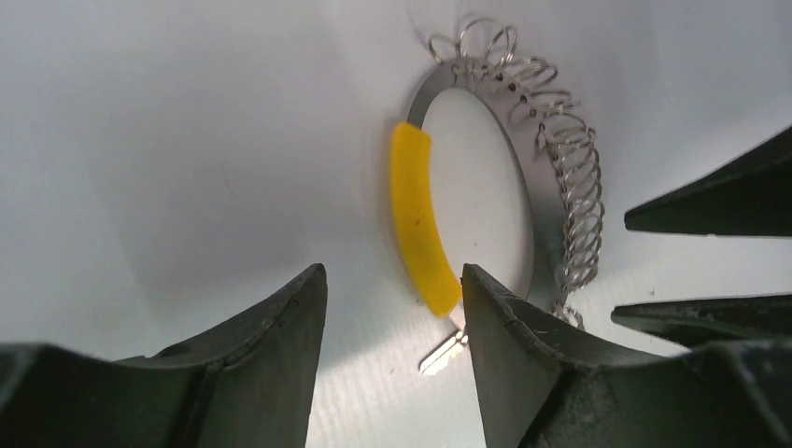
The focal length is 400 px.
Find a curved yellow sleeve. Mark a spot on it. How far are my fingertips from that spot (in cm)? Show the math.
Where the fingertips would meet: at (393, 273), depth: about 14.9 cm
Curved yellow sleeve: at (435, 280), depth: about 16.8 cm
Ahead = object depth - fingertip depth = 16.8 - 14.9 = 1.9 cm
Right of the fingertips: about 1.7 cm
Down from the fingertips: about 0.5 cm
Total distance = sqrt(ahead^2 + right^2 + down^2) = sqrt(1.9^2 + 1.7^2 + 0.5^2) = 2.6 cm
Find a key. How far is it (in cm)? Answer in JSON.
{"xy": [449, 349], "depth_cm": 18.0}
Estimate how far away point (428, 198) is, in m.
0.170
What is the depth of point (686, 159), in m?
0.235
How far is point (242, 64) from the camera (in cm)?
15.0
